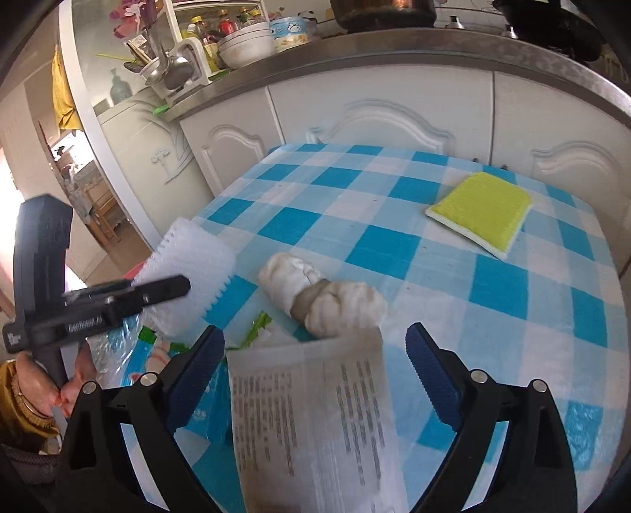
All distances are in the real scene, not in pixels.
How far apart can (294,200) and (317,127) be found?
216 mm

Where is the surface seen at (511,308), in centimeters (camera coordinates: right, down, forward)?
(15.5, 3.8, 14.5)

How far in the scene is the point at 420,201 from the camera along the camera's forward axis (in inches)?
10.06

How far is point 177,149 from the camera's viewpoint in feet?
2.281

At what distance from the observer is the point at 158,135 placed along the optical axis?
620 mm

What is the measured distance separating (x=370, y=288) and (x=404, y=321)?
1.58 inches

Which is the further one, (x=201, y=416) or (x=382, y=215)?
(x=382, y=215)

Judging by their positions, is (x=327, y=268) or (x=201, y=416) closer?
(x=201, y=416)

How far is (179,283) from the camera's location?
0.167 meters

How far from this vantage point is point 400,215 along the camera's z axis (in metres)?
0.246

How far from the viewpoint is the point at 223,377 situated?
5.85 inches

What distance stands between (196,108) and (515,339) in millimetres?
791

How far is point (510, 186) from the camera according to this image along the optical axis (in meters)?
0.215

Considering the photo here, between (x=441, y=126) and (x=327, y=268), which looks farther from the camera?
(x=441, y=126)

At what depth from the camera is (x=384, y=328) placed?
16.6cm

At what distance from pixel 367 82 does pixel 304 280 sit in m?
0.344

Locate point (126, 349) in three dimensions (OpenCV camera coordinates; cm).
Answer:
(-21.0, 9.7, 19.3)
